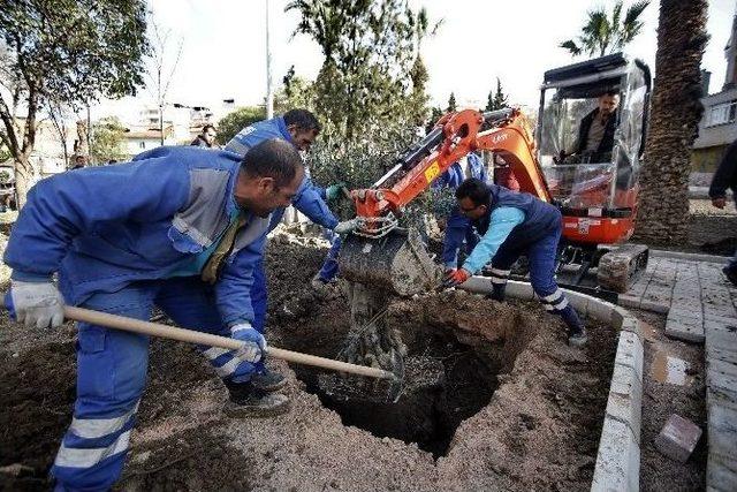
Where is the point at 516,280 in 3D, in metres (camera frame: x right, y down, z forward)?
(1.84, 0.43, 5.25)

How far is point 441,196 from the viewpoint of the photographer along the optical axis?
6.14 meters

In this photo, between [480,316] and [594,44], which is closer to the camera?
[480,316]

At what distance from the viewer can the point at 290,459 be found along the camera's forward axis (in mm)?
2250

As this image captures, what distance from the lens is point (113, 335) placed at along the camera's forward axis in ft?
6.08

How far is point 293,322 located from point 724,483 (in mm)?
3473

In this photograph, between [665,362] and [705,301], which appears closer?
[665,362]

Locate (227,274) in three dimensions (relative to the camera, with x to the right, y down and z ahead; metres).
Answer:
(-0.80, 0.16, 2.40)

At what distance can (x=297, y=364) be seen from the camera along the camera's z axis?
3.90 metres

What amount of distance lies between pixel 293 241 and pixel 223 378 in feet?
16.3

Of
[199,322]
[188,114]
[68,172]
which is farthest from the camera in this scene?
[188,114]

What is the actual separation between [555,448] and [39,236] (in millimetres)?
2665

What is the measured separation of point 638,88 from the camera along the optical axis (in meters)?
5.26

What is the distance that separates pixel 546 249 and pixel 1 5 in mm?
9382

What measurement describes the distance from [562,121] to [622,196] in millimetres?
1482

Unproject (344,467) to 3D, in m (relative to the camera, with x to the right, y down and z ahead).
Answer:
(-0.12, 1.15, 2.20)

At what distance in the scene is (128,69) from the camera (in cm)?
923

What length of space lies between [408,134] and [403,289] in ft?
12.8

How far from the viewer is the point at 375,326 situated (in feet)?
11.0

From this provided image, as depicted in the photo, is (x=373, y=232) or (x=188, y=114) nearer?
(x=373, y=232)

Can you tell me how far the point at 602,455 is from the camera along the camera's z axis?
2006mm

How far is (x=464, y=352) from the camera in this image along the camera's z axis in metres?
4.52

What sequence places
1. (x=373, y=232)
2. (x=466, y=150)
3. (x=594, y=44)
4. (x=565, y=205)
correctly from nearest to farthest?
(x=373, y=232) < (x=466, y=150) < (x=565, y=205) < (x=594, y=44)
